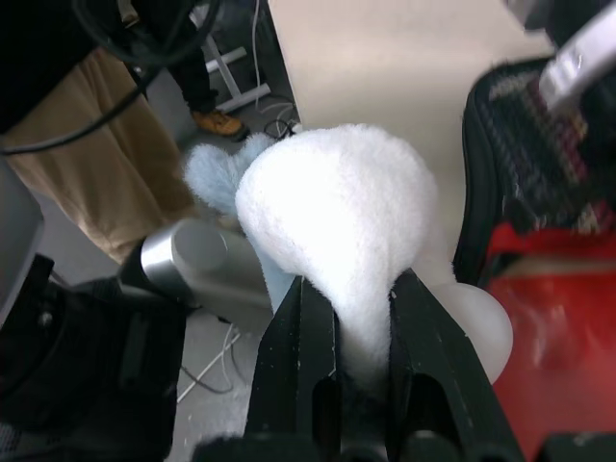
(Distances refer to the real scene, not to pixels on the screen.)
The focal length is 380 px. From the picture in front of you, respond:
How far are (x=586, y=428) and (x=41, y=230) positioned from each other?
0.255 meters

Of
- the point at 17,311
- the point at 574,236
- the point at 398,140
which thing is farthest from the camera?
the point at 17,311

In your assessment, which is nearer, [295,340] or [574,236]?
[295,340]

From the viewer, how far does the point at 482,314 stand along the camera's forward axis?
3.44 inches

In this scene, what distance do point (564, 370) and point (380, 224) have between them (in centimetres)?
9.5

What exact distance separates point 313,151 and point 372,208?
2.0 cm

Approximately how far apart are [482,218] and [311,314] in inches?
4.55

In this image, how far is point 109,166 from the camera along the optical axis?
75.5 cm

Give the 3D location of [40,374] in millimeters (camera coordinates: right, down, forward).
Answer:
(-157, 85, 226)

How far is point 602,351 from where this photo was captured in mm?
122

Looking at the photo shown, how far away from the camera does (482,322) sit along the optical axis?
8.6 centimetres

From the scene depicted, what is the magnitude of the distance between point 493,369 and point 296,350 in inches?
2.04

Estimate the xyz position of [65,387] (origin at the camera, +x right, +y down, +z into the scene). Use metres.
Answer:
(-0.151, 0.098, 0.240)

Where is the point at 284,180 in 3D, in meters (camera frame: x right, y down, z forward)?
(-0.004, -0.011, 0.083)

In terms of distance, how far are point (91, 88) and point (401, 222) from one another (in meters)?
0.792

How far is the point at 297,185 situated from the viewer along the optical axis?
3.20 inches

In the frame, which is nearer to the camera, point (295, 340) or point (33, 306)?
point (295, 340)

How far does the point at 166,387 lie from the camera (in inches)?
11.78

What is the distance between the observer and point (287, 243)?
0.080 meters

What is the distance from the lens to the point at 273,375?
0.061 meters

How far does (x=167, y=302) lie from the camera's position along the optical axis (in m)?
0.333

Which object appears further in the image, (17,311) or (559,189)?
(17,311)

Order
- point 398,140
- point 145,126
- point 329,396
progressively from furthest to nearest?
1. point 145,126
2. point 398,140
3. point 329,396
